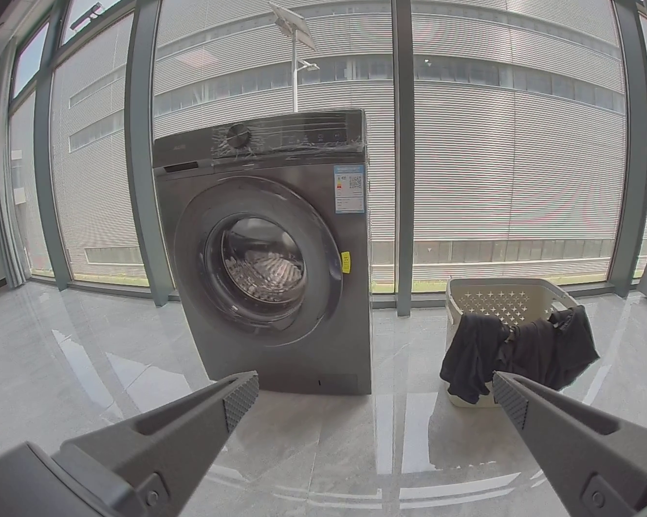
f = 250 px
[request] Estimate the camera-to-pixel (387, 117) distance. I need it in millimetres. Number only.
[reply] 1024
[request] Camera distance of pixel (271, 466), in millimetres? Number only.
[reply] 556
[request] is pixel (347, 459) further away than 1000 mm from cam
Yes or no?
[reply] no
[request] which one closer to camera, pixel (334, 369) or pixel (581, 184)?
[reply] pixel (334, 369)
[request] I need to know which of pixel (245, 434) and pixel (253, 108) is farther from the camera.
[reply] pixel (253, 108)
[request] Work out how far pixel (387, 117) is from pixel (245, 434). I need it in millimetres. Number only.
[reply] 1319
